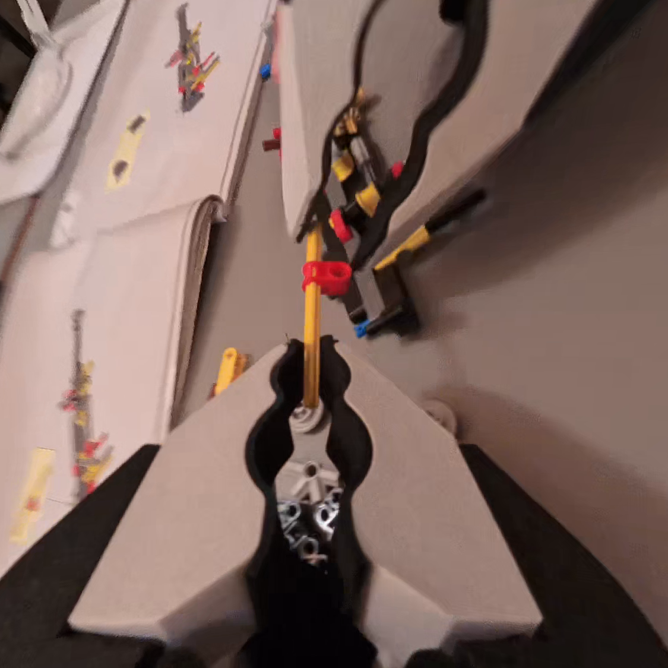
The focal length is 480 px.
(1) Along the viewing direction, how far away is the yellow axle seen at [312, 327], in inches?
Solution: ~5.7 in
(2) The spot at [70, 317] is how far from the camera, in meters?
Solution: ~0.306 m
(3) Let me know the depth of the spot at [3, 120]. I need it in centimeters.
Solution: ~249.0 cm
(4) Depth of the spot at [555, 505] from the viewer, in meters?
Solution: ~0.135 m
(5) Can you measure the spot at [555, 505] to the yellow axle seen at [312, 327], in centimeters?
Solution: ~8.8 cm
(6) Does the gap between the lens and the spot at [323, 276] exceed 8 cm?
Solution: Yes
